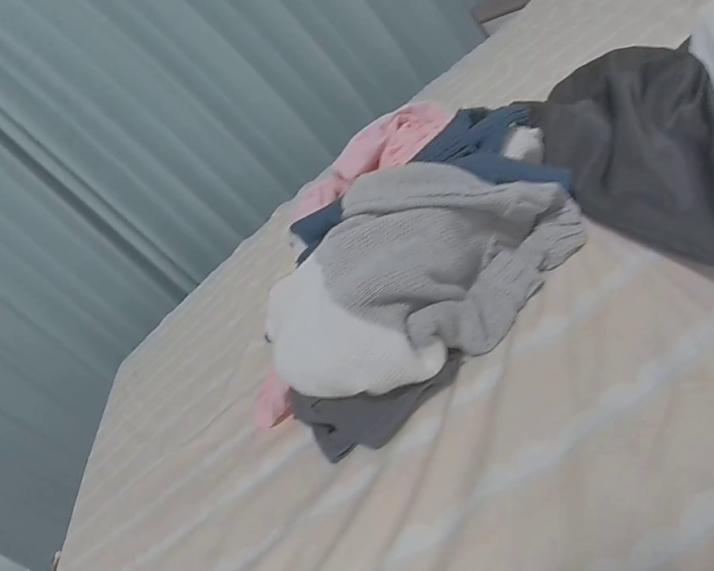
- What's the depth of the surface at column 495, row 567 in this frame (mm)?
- 174 mm
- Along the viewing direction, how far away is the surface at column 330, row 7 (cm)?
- 122.9 cm
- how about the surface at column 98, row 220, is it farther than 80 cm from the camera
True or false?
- true
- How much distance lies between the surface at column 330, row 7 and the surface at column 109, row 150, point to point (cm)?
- 78.3 cm
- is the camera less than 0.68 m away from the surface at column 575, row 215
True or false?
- true
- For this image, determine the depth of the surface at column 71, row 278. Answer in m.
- 1.174 m
